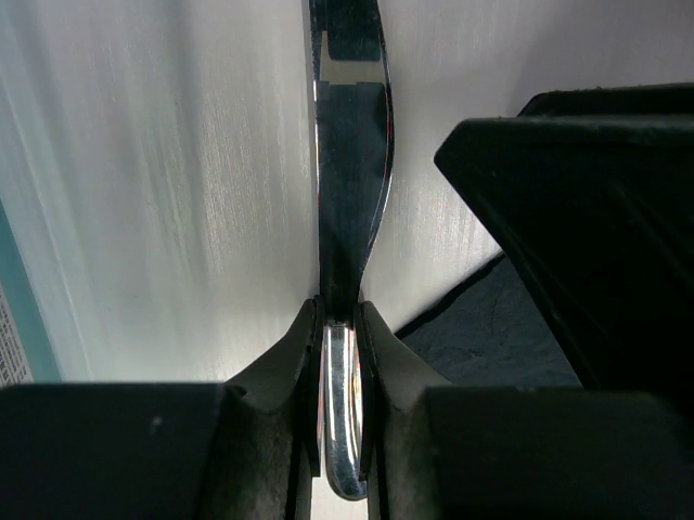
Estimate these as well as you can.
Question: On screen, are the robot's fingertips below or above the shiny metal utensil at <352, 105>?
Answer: below

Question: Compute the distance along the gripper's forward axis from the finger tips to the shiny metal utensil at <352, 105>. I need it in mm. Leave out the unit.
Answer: 26

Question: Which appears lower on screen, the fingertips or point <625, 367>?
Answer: point <625, 367>

